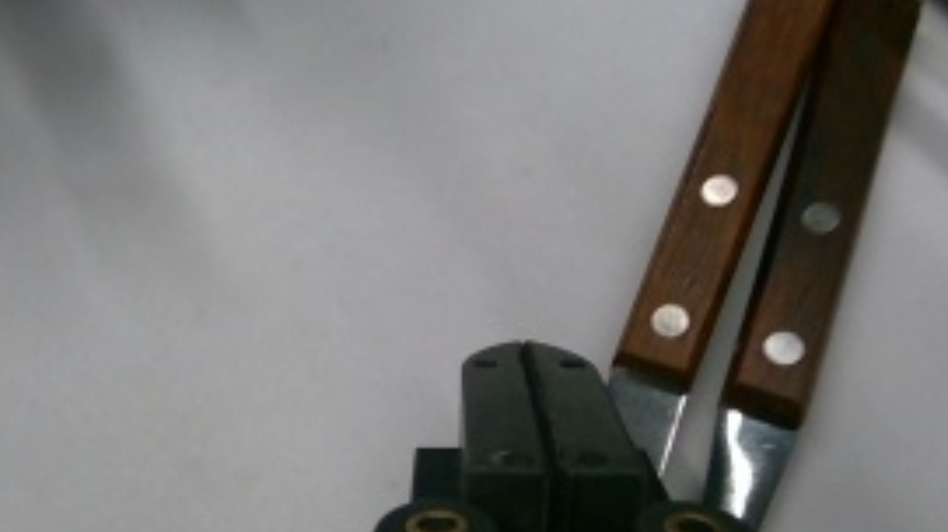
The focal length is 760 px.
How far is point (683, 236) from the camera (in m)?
0.130
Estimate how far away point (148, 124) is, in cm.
17.3
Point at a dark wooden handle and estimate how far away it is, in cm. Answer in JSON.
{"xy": [862, 54], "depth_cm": 14.2}
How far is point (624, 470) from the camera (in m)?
0.073
